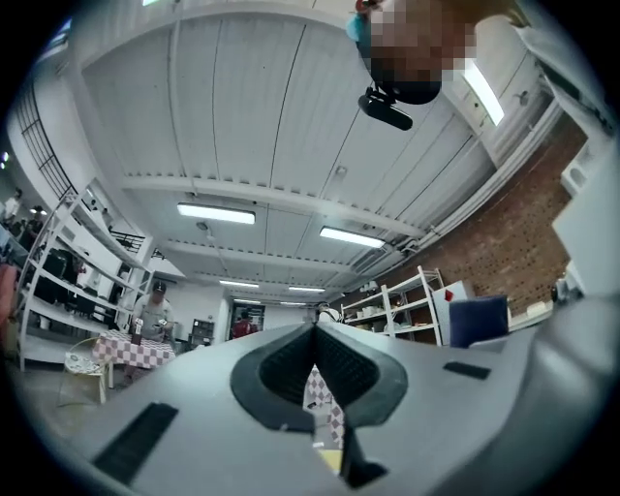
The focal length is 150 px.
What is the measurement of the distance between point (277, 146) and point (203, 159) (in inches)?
38.87

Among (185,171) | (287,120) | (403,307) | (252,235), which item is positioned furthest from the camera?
(252,235)

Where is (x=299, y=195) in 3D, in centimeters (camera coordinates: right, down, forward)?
(-18.0, -79.4, 202.9)

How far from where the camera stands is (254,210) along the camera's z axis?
2279 mm

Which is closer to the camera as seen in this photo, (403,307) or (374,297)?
(403,307)

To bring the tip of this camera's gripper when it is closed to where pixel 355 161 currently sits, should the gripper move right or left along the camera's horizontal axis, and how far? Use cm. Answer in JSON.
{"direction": "right", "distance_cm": 52.9}

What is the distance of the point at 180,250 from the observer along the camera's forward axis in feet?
9.36

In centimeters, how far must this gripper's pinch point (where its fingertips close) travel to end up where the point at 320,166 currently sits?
193.5

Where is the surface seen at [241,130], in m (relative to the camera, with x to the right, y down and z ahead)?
(-0.769, -1.307, 1.230)

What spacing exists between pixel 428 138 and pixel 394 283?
3.16m

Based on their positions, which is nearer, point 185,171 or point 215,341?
point 185,171

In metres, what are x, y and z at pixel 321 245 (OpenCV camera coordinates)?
(0.202, -0.096, 3.284)

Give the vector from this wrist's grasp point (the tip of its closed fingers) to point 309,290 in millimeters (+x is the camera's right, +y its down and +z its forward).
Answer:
(-100, 1327, 4752)

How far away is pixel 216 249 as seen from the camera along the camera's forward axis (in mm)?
3042

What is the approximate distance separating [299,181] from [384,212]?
156.4 centimetres

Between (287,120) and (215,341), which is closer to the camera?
(287,120)

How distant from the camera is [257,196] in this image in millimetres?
1818

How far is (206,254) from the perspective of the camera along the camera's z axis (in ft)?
10.05

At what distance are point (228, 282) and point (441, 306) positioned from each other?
535.0 centimetres

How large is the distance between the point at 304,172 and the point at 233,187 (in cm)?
97.3

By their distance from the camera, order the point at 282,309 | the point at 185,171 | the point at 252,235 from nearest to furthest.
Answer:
the point at 185,171 < the point at 252,235 < the point at 282,309

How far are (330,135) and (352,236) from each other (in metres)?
1.51

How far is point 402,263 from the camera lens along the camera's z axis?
10.724 ft

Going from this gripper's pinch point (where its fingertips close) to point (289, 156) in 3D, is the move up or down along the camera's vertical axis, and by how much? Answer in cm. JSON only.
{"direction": "up", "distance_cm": 117.6}

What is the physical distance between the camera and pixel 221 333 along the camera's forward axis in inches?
179.85

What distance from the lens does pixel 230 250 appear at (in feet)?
10.80

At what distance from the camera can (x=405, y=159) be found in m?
1.54
